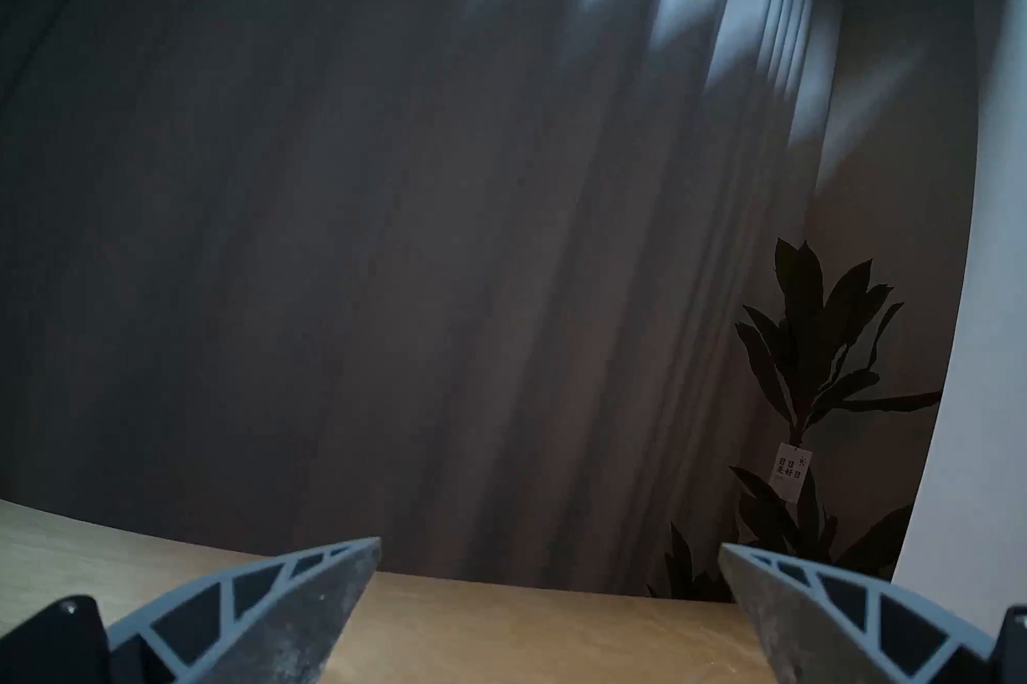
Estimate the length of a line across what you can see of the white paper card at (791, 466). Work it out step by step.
True span ≈ 12.4 cm
Opposite edges: (781, 498), (797, 447)
Apparent span = sqrt((797 - 781)^2 + (498 - 447)^2) = 53 px
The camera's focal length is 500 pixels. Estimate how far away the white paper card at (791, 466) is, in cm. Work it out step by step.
Depth = focal length * true span / apparent span = 500 * 12.4 / 53 = 117.0 cm
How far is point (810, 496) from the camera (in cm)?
113.9
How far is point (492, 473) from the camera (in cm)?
105.0
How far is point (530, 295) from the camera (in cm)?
104.0
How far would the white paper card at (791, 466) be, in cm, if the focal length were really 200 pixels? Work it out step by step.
Depth = focal length * true span / apparent span = 200 * 12.4 / 53 = 46.8 cm
